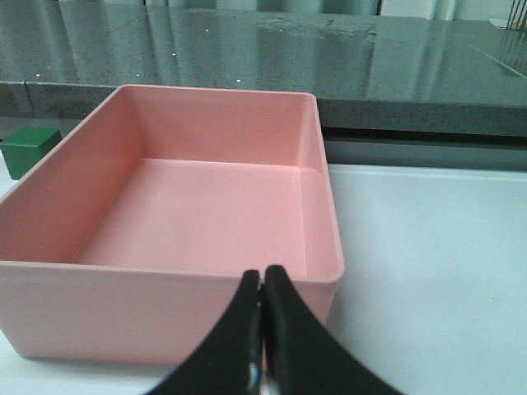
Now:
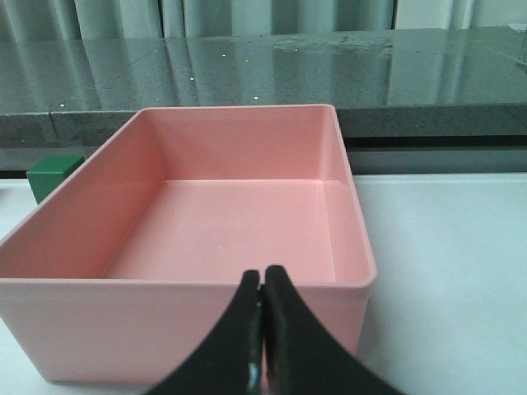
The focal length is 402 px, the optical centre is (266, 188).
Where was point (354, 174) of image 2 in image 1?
[329, 163]
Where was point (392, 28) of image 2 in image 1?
[377, 14]
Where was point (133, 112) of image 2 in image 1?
[113, 87]
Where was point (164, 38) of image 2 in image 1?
[145, 6]
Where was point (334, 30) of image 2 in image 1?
[320, 11]
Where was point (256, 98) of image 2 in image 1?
[238, 81]
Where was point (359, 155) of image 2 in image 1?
[335, 145]
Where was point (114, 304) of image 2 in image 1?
[92, 287]
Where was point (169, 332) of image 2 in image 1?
[145, 316]
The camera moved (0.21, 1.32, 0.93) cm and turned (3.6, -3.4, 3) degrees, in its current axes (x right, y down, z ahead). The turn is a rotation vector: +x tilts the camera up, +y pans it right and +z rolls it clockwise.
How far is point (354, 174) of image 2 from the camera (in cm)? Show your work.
In image 1: (329, 163)
Lens distortion: small
Without the rotation = (329, 163) rotated by (-3.6, 3.4, -3) degrees = (353, 184)
Shift in y = 184 - 174 = 10 px
Pixels from centre = 184 - 188 = -4 px
Depth = (focal length * move down - pixels from centre * move ahead) / shift = (402 * 1.32 - (-4) * 0.93) / 10 = (530.64 - (-3.72)) / 10 = 534.36 / 10 = 53.4 cm
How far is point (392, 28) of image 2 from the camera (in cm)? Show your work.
In image 1: (377, 14)
Lens distortion: small
Without the rotation = (377, 14) rotated by (-3.6, 3.4, -3) degrees = (391, 34)
Shift in y = 34 - 28 = 6 px, too small to triangulate
Depth by eye: about 96.4 cm
